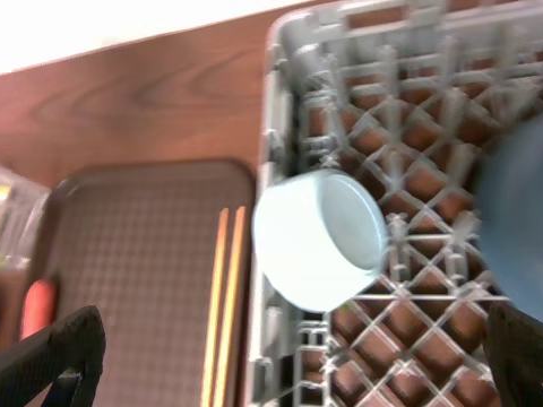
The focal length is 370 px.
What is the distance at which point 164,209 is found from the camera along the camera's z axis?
1.516 ft

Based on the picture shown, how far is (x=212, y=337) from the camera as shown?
39.0 cm

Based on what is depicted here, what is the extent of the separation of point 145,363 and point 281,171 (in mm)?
261

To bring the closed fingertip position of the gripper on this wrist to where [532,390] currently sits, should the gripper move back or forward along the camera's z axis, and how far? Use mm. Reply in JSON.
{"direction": "back", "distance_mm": 18}

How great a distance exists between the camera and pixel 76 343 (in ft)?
0.277

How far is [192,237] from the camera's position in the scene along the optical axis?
437 millimetres

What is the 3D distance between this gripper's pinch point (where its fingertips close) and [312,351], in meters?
0.275

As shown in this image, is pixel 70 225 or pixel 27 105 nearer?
pixel 70 225

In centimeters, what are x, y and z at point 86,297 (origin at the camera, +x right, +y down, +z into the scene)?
(-22.4, 11.5, 46.2)

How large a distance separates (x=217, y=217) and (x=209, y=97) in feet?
0.558

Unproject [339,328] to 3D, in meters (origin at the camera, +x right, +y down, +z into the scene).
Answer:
(0.066, 0.120, 0.350)

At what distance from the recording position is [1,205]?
0.459 metres

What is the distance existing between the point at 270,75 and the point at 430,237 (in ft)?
0.706

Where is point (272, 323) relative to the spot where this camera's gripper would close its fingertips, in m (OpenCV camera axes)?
(-0.006, 0.062, 0.201)

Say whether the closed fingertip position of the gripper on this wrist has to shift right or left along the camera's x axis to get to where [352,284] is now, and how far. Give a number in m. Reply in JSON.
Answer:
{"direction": "right", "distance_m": 0.054}

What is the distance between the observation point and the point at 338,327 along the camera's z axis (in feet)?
1.149

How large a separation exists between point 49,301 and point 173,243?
0.167 m

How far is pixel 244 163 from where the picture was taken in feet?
1.462

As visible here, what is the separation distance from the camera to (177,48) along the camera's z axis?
54.4 centimetres

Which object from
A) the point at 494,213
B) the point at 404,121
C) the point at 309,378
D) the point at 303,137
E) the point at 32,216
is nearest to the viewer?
the point at 494,213

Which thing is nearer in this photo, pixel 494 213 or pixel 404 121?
pixel 494 213

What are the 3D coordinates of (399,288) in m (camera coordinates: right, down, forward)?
(0.118, 0.079, 0.330)

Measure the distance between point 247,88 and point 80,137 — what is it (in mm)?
263

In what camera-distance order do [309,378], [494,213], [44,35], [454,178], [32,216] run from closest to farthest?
[494,213] < [454,178] < [309,378] < [32,216] < [44,35]

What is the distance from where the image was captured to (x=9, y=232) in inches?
18.46

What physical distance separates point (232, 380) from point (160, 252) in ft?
0.555

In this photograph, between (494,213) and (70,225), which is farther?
(70,225)
